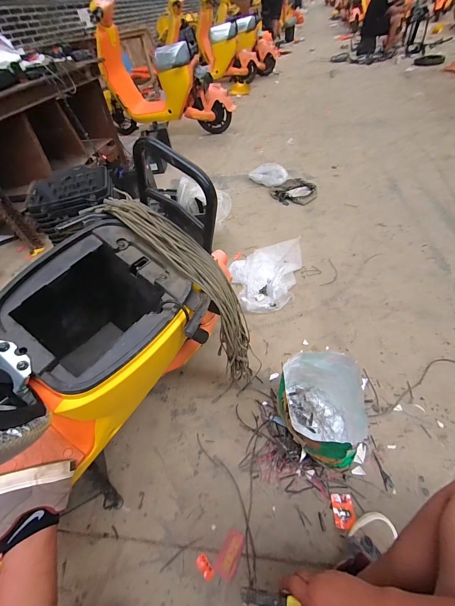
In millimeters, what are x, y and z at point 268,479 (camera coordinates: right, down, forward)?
(116, 496, 738)

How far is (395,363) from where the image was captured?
36.08 inches

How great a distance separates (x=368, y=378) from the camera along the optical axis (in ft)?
2.916

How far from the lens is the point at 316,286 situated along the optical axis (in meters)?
1.194

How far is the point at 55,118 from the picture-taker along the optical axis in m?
1.657

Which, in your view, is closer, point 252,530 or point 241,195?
point 252,530

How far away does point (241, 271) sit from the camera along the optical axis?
124.3 cm

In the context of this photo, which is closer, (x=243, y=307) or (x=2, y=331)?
(x=2, y=331)

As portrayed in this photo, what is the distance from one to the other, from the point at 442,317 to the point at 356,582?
38.37 inches

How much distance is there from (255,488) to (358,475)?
0.282 metres

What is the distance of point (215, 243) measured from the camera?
1.450m

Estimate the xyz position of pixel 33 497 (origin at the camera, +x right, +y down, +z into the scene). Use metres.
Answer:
(-0.363, 0.366, 0.495)

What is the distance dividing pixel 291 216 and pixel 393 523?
1.410m

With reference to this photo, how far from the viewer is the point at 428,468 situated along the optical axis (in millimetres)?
715

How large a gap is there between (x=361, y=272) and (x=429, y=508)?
939 mm

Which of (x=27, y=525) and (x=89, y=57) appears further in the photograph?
(x=89, y=57)

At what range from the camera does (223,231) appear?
1.461 m

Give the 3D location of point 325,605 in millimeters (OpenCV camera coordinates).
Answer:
(122, 374, 326)

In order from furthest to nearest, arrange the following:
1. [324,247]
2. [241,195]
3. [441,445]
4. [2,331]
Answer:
[241,195] > [324,247] > [441,445] > [2,331]

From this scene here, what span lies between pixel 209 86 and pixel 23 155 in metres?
1.676

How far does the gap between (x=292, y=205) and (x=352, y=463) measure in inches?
54.82

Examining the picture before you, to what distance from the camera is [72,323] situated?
0.574 meters

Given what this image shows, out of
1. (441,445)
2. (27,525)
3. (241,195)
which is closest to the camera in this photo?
(27,525)
